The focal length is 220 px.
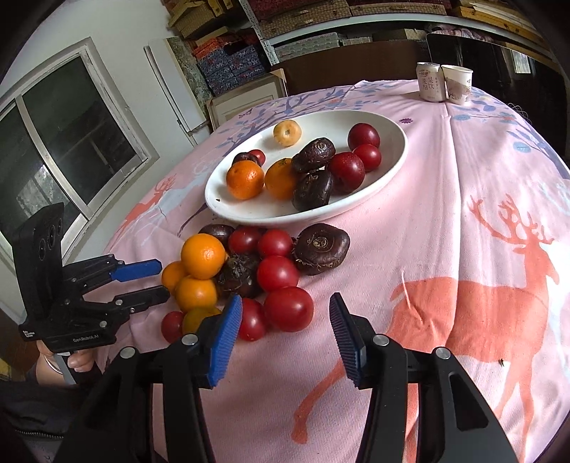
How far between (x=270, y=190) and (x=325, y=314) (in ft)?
0.448

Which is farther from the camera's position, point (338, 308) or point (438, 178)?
point (438, 178)

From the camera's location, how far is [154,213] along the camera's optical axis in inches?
15.11

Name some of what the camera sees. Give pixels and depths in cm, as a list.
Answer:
- can [429,82]: 29.1 cm
- red tomato [289,309]: 12.9 cm

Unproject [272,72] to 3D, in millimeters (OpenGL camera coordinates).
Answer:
(-88, 1036, -1035)

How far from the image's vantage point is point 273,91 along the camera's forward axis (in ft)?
3.653

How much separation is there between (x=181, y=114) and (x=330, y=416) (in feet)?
5.673

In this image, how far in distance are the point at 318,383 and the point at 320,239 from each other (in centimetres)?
10.2

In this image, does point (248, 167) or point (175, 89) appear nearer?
point (248, 167)

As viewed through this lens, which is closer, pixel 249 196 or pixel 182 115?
pixel 249 196

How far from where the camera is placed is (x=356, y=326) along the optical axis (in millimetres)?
86

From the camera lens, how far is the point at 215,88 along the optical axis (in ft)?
4.377

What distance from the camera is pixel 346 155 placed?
0.185 meters

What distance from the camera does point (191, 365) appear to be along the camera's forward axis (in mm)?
63

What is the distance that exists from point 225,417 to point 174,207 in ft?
1.150

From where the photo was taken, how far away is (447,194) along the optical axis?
164mm

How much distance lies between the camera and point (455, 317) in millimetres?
102

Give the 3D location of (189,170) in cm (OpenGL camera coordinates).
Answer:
(-22.5, 16.9, -45.2)
